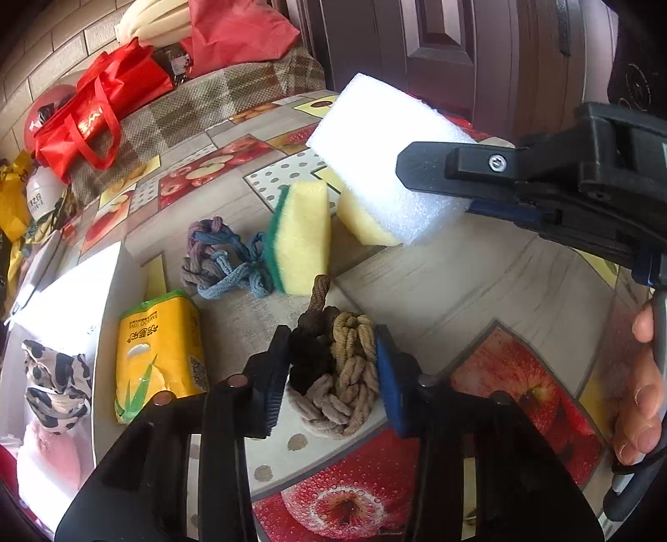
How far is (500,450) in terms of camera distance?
4.5 centimetres

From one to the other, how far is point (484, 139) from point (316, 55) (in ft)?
1.923

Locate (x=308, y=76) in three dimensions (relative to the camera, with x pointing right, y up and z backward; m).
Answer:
(-0.056, 0.508, -0.524)

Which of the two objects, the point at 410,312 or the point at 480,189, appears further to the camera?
the point at 410,312

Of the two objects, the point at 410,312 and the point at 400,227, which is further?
the point at 410,312

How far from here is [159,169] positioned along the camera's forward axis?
0.350 m

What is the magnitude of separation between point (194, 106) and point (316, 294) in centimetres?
61.7

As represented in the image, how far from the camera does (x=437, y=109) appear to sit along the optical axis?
541 millimetres

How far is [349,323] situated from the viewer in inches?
4.67

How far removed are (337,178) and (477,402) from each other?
0.692 feet

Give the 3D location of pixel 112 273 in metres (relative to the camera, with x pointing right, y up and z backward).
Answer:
(-0.146, 0.000, -0.126)

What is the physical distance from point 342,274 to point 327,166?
0.139m

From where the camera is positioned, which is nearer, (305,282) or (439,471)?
(439,471)

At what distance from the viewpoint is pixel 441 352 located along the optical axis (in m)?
0.114

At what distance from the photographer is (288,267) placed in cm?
12.8

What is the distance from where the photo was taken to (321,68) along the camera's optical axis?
1.742ft

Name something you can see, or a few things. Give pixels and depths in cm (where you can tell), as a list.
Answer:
- white box [84,300]
- yellow tissue pack [158,354]: 10.2 cm
- white foam block [375,137]: 9.5 cm
- yellow-and-green sponge [302,237]: 12.6 cm
- fruit-patterned tabletop [459,283]: 13.7 cm

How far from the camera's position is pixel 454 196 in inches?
3.08
